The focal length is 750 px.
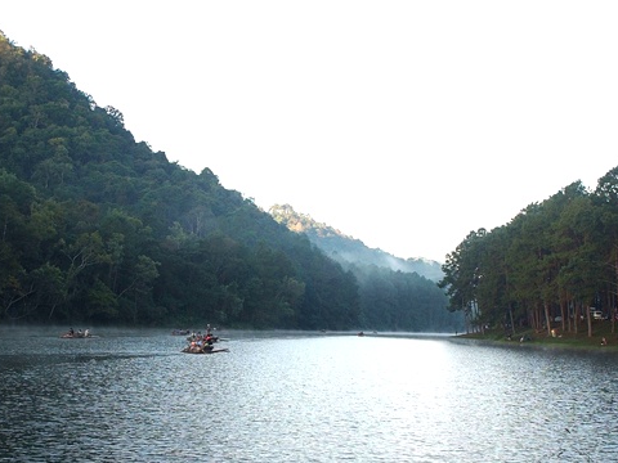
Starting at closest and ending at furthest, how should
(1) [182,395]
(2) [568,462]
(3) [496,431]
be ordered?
(2) [568,462] < (3) [496,431] < (1) [182,395]

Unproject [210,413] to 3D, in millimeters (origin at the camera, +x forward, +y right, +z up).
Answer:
(34106, -4531, -8374)

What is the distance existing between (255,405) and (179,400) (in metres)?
4.00

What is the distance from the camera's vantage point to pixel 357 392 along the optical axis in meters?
45.5

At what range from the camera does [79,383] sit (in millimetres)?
43382

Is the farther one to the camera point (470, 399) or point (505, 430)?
point (470, 399)

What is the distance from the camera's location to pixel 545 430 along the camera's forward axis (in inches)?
1271

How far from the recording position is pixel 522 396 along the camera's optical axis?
44255 mm

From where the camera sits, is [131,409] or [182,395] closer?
[131,409]

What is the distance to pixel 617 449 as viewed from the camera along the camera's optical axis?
28.1 metres

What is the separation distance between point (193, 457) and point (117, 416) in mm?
8844

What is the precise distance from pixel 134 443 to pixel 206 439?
9.17ft

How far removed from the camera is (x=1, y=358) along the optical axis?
58.2 meters

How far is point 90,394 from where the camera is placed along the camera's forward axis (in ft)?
128

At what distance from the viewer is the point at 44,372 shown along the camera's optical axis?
48.9 metres

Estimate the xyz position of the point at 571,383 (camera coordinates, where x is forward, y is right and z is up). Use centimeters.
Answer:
(5186, 1787, -1043)

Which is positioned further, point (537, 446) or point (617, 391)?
point (617, 391)

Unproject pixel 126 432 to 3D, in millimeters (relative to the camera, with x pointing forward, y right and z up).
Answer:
(28081, -6930, -7666)

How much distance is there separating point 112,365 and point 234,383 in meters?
13.9

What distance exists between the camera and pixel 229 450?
2574 cm

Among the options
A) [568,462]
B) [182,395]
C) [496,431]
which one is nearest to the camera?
[568,462]

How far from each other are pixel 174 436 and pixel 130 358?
4073 centimetres

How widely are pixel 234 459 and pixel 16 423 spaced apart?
32.8 ft
